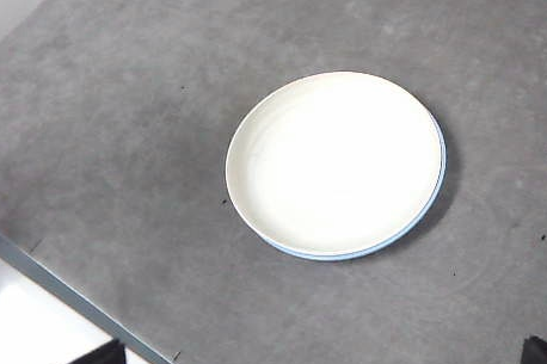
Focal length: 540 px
- tool tip to the white plate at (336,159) along axis (cm): 40.6
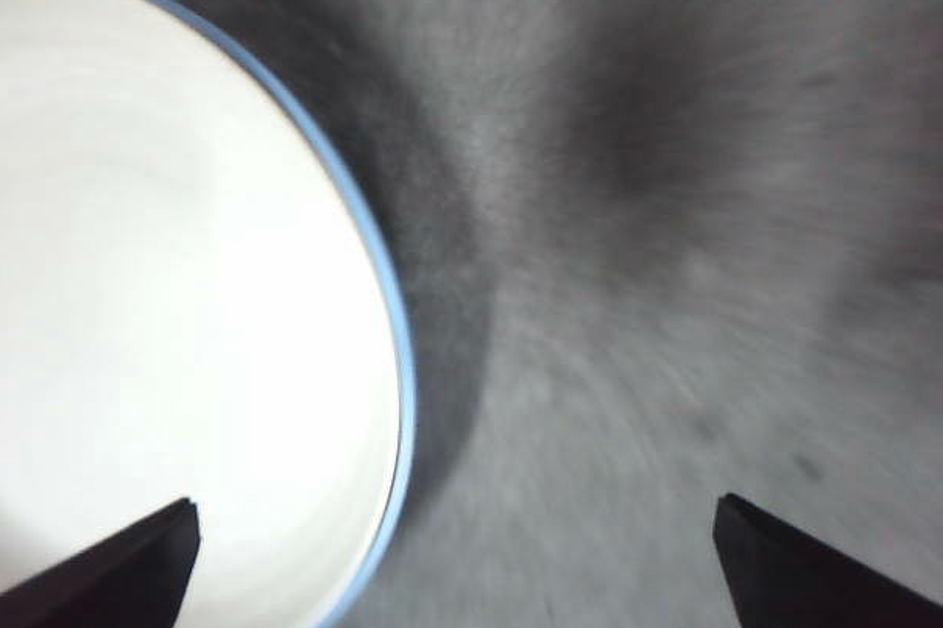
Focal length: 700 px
- tool tip to the white plate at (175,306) along axis (cm): 8.7
